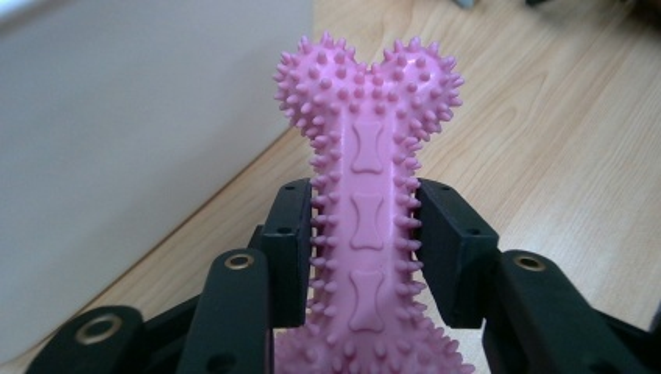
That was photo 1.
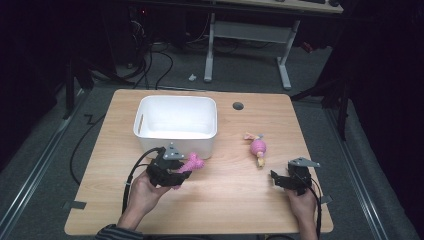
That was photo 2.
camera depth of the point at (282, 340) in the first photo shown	0.08 meters
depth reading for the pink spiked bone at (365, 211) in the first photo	0.08 meters
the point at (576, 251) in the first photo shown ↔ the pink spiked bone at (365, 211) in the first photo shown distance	0.20 meters
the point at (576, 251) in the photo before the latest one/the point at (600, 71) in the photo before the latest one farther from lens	the point at (600, 71) in the photo before the latest one
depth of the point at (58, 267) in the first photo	0.14 meters
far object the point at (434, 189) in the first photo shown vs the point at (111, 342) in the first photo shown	the point at (434, 189) in the first photo shown
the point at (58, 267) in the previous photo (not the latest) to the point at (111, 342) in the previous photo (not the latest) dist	0.12 meters
